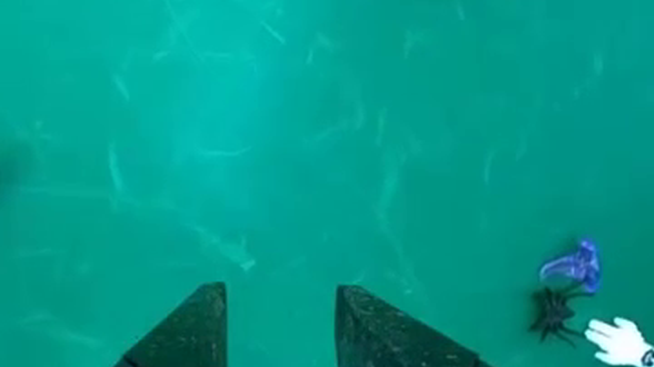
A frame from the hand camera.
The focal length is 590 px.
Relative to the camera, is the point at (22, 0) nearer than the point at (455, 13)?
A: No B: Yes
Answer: B: Yes
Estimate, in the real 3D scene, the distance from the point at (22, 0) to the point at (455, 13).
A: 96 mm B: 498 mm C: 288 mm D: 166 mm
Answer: D: 166 mm
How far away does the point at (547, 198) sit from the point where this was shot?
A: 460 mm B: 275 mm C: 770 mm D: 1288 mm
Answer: B: 275 mm
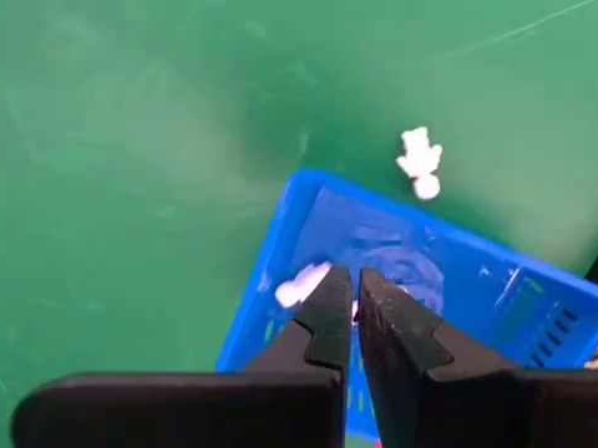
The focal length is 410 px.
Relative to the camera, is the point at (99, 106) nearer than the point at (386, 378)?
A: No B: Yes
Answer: A: No
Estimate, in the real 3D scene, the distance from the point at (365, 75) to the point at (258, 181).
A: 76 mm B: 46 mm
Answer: A: 76 mm
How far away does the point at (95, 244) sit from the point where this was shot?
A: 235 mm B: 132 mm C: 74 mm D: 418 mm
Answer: A: 235 mm
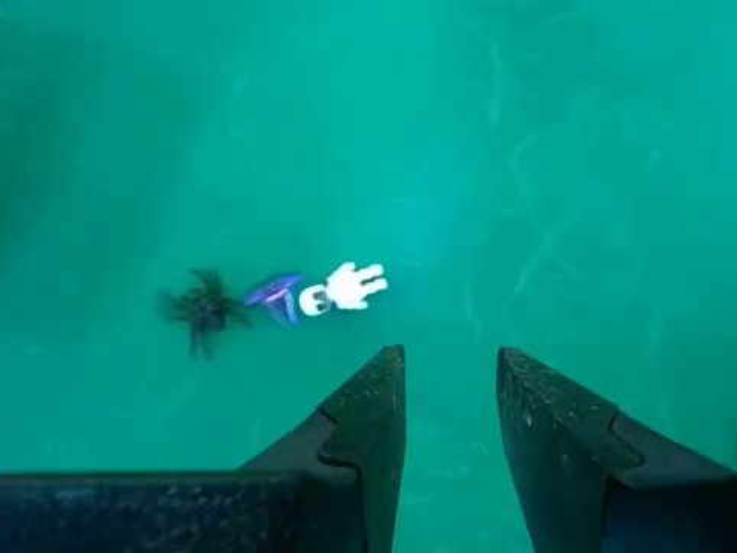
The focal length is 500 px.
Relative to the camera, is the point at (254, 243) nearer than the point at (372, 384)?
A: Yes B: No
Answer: B: No
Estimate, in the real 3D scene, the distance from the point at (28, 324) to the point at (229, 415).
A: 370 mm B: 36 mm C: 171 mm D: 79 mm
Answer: D: 79 mm
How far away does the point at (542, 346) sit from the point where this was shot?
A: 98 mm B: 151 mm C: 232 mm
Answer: C: 232 mm
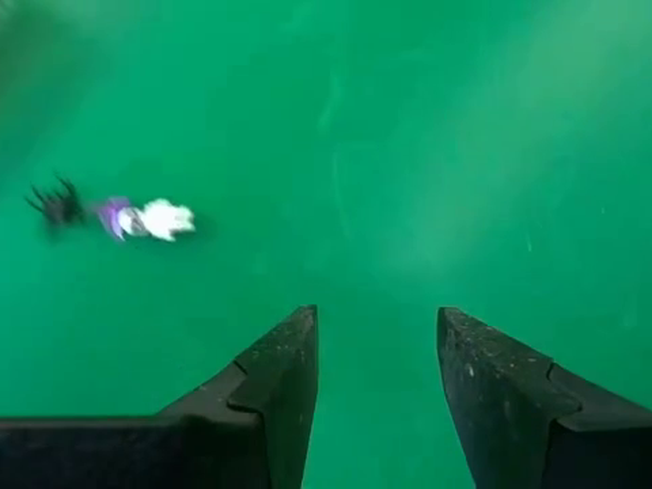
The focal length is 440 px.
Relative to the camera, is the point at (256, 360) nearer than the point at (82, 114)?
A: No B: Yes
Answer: B: Yes
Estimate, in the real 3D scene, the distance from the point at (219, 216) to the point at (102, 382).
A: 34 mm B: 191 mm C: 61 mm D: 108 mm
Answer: D: 108 mm
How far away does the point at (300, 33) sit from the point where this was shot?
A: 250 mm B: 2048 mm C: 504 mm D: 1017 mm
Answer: A: 250 mm
